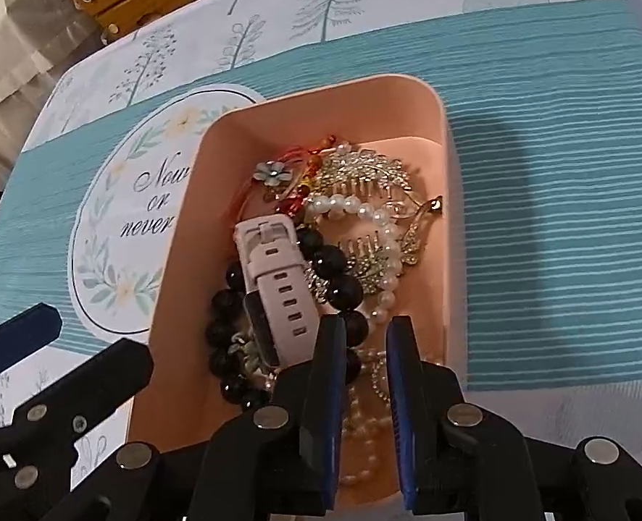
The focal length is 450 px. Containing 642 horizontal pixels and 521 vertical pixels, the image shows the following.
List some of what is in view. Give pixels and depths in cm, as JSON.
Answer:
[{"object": "pale pink watch", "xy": [274, 283], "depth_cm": 15.0}]

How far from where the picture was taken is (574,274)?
0.16m

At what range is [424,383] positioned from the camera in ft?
0.30

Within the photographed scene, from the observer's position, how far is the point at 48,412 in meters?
0.10

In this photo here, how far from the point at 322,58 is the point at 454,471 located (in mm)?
275

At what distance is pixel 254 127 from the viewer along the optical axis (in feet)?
0.76

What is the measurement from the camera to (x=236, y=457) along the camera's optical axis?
0.07 metres

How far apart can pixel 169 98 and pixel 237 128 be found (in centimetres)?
16.0

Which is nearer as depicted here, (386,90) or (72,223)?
(386,90)

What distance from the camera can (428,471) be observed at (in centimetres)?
7.1

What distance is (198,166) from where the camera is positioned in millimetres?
219

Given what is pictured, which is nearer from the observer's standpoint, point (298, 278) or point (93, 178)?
point (298, 278)

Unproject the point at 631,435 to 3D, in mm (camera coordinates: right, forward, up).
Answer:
(114, 128, -69)

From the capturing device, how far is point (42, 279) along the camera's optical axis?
33.3 cm

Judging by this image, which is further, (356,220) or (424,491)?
(356,220)

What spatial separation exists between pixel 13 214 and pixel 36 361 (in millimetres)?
219

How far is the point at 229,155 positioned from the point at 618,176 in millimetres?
199

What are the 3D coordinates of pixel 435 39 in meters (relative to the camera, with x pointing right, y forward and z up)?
(0.070, 0.247, 0.138)
